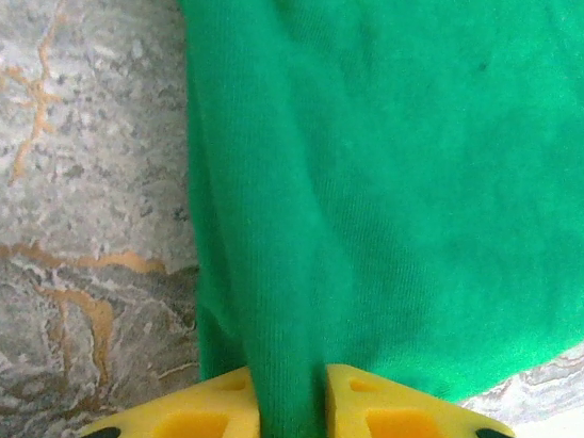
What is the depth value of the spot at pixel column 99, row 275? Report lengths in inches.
3.2 in
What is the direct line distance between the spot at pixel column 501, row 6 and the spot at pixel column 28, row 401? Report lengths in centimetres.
16.8 cm
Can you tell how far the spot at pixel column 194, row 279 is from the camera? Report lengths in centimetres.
9.2 cm
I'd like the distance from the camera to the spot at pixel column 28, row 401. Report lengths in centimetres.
7.4 cm
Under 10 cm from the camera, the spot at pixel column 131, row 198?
yes
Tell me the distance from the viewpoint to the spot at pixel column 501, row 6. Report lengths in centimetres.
13.8 cm
